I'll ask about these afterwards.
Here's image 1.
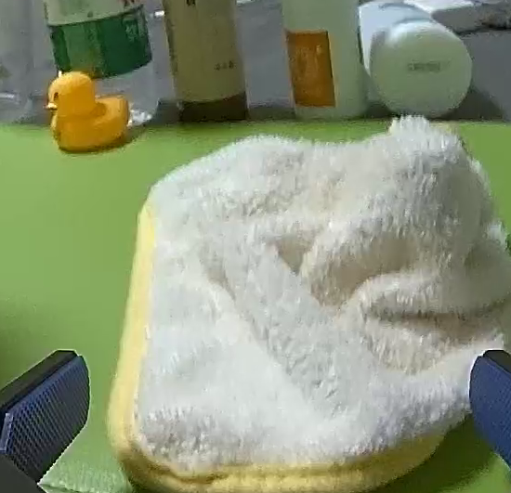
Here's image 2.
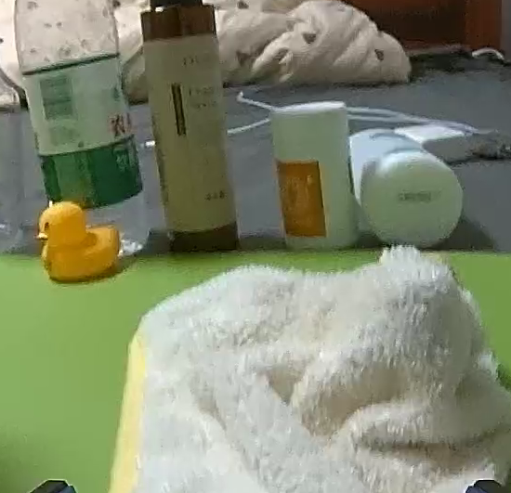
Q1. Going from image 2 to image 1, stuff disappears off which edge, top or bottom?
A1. top

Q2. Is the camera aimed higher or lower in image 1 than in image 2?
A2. lower

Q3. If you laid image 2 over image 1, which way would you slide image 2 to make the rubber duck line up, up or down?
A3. up

